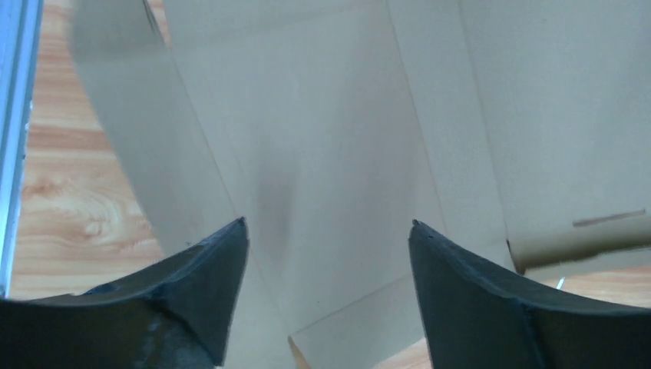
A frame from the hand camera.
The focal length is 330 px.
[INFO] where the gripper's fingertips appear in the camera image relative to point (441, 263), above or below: above
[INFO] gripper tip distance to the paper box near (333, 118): 16 cm
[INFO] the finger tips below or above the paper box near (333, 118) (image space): below
